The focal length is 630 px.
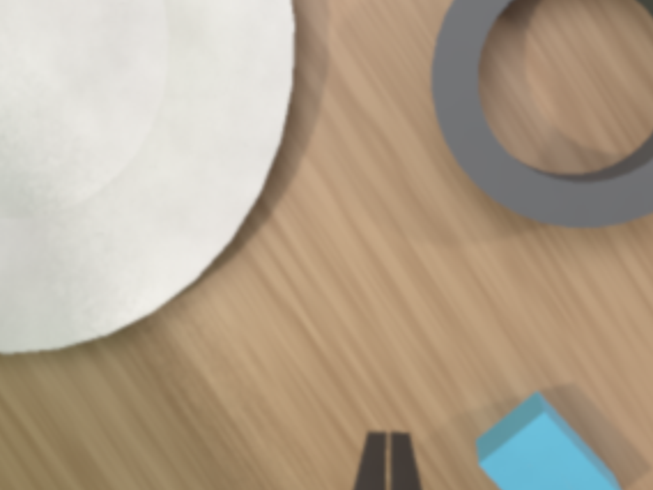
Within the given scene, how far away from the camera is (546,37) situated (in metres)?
0.232

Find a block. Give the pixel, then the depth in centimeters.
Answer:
(548, 472), 25.5 centimeters

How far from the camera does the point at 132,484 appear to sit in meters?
0.310

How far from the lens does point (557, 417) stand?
0.858ft

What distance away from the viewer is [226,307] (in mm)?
282
